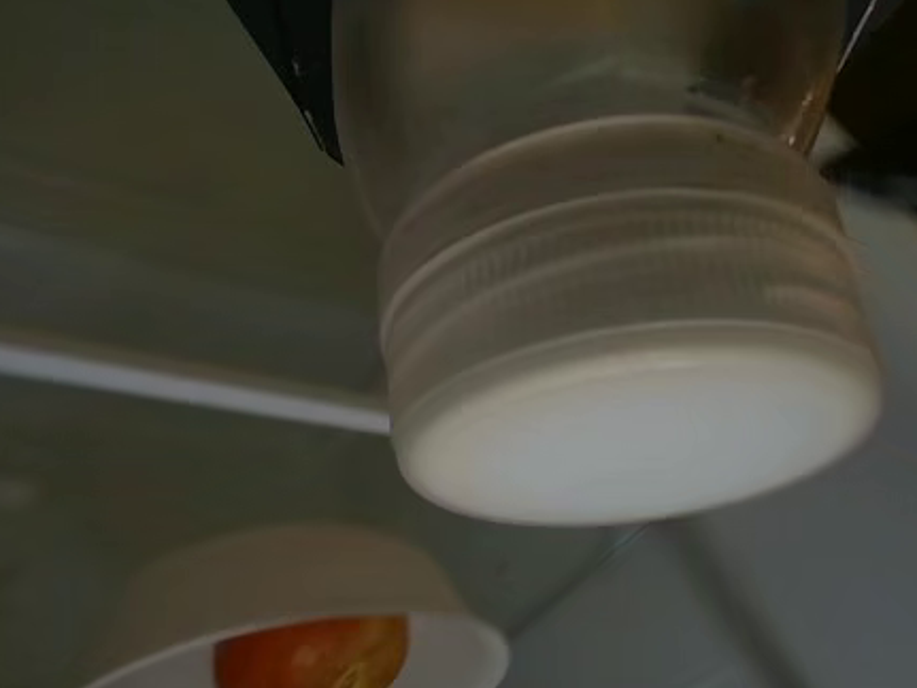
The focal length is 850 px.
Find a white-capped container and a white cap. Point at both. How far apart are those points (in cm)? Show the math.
White-capped container: at (573, 143), depth: about 6.2 cm
White cap: at (624, 339), depth: about 5.7 cm
Gap across the image: about 1.4 cm
Depth gap = 6.2 - 5.7 = 0.5 cm
Total distance = sqrt(gap across the image^2 + depth gap^2) = sqrt(1.4^2 + 0.5^2) = 1.5 cm
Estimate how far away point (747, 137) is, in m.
0.063
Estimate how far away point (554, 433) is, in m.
0.065
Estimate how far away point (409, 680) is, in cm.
31.1
